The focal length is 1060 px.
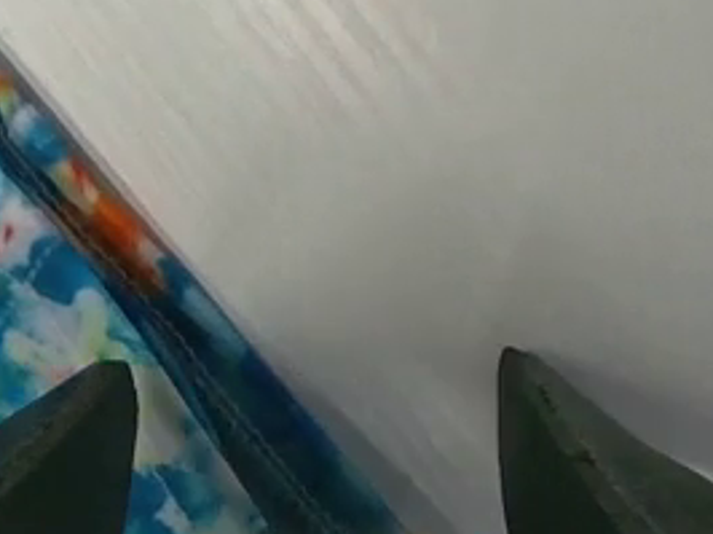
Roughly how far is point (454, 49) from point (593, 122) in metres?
0.021

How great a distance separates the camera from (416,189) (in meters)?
0.152

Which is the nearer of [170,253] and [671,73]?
[671,73]

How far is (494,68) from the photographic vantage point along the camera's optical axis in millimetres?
141

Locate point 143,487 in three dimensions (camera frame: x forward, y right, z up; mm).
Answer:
(172, -34, -36)

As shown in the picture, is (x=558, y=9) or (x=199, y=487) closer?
(x=558, y=9)

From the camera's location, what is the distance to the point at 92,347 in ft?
0.565

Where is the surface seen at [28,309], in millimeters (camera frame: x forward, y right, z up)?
(175, -54, -7)

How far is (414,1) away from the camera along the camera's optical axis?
0.143 meters

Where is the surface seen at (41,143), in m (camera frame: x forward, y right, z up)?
(0.168, -0.050, 0.020)

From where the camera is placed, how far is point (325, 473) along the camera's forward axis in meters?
0.169

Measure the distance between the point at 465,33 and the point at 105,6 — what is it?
59mm

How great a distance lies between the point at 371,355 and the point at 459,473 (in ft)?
0.074

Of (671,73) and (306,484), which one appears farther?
(306,484)

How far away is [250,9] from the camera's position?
6.04 inches

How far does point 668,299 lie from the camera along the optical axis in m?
0.141

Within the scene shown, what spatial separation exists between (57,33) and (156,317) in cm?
4.8

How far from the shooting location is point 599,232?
14.2cm

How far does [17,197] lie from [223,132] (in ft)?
0.121

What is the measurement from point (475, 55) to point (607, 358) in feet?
0.149

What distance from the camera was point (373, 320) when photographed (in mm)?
162
